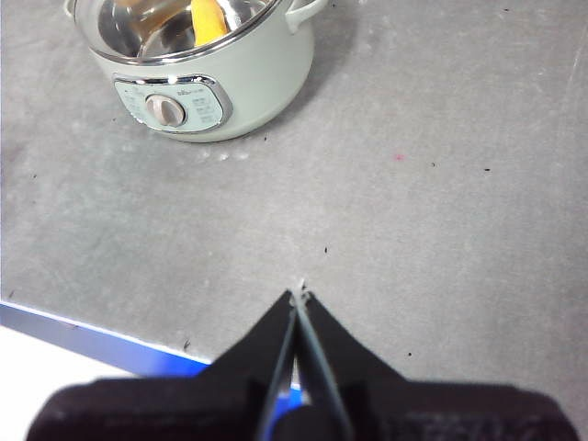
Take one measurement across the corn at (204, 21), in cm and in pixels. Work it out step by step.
Physical span ≈ 4.0 cm
Edges: (192, 23), (226, 19)
Span in pixels = √((226 - 192)² + (23 - 19)²) = 34 px
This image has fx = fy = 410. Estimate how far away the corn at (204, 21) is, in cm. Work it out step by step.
Depth = focal length × physical span / span in pixels = 410 × 4.0 / 34 = 48.2 cm
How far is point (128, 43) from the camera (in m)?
0.466
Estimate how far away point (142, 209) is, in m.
0.474
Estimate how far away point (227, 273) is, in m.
0.421
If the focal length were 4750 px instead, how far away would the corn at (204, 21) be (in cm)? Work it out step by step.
Depth = focal length × physical span / span in pixels = 4750 × 4.0 / 34 = 558.8 cm
